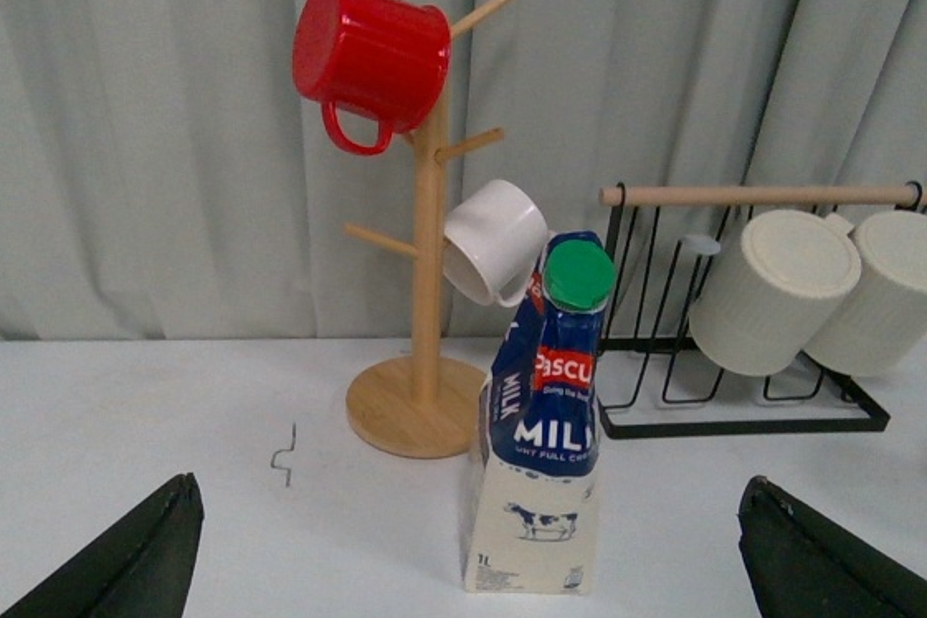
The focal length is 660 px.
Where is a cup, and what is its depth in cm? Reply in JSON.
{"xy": [494, 233], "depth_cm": 45.8}
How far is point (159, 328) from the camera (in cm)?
61.8
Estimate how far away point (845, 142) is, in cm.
51.3
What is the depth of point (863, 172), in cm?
52.9
